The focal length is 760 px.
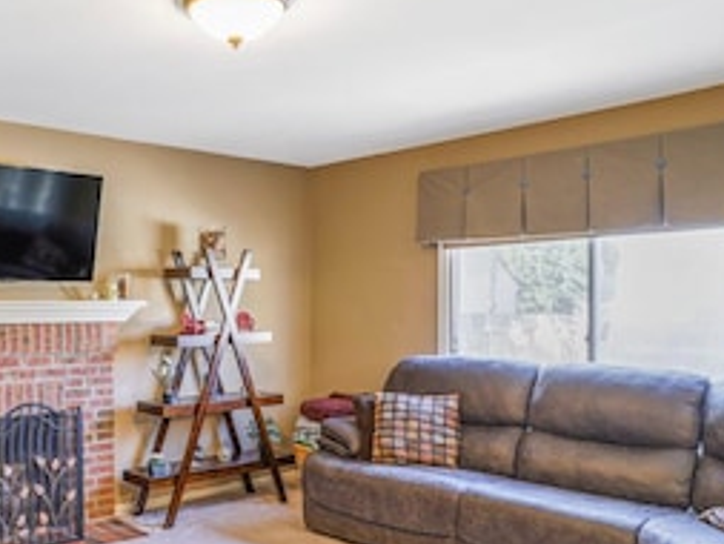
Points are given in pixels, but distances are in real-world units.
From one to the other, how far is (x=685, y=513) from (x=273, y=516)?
217 cm

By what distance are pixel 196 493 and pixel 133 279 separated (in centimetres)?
153

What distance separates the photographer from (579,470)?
4.16 meters

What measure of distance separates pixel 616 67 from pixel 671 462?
1.84 m

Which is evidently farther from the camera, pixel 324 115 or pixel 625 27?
pixel 324 115

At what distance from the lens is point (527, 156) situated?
501 cm

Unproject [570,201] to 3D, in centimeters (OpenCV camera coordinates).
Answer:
(109, -39, 482)

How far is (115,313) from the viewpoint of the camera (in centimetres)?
444

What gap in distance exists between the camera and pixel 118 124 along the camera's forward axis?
4.35 m

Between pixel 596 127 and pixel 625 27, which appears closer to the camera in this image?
pixel 625 27

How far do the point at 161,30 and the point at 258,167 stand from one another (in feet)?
9.15

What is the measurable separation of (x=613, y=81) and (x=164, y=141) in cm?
255

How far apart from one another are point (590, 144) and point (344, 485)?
236 centimetres

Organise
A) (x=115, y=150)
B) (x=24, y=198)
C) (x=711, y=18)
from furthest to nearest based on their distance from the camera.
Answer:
(x=115, y=150) > (x=24, y=198) > (x=711, y=18)

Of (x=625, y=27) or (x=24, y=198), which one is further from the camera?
(x=24, y=198)

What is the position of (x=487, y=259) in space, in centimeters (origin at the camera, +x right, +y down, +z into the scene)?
(73, -7, 532)

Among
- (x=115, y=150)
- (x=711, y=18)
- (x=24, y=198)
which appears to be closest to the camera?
(x=711, y=18)

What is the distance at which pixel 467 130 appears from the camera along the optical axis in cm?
511

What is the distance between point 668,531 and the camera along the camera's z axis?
11.1 ft

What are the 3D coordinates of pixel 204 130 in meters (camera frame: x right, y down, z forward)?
(-1.00, -0.87, 4.64)

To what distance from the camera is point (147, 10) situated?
2.70 meters

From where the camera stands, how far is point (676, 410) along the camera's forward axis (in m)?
4.07

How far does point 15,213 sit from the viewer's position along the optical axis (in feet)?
12.9
